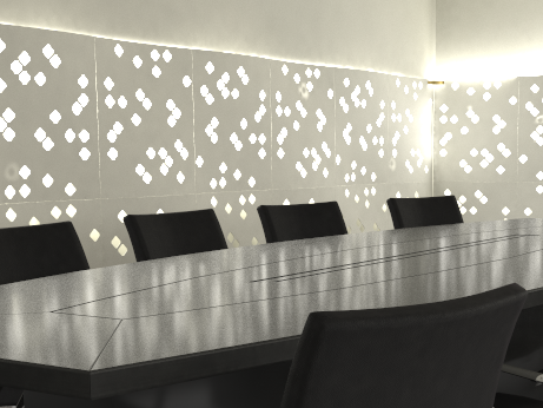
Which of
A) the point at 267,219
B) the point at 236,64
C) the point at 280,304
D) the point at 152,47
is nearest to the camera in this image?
the point at 280,304

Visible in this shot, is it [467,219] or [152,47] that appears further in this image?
[467,219]

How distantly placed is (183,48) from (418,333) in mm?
3635

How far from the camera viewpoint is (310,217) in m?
4.05

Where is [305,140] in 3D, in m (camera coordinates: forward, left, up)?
(5.62, -0.19, 0.33)

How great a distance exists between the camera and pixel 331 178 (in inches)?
229

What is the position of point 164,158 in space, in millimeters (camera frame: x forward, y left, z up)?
(4719, 465, 195)

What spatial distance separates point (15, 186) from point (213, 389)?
7.61 feet

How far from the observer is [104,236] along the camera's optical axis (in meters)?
4.45

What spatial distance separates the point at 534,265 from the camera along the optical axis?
2660 mm

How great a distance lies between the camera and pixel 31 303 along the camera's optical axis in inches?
83.1

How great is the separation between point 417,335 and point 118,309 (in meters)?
0.81

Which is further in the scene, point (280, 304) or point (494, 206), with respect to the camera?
point (494, 206)

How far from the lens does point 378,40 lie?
6338 mm

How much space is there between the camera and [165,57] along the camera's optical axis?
15.8 ft

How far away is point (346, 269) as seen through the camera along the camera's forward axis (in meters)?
2.65

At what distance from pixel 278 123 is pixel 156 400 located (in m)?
3.62

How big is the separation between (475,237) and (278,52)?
2.25m

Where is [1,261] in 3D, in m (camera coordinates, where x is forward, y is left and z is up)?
(2.81, 0.69, -0.15)

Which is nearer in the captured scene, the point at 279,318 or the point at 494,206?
the point at 279,318

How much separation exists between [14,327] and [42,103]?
2.46 meters

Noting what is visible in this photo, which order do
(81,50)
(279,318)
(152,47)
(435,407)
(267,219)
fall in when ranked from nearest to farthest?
(435,407) → (279,318) → (267,219) → (81,50) → (152,47)

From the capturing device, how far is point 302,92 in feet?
18.4
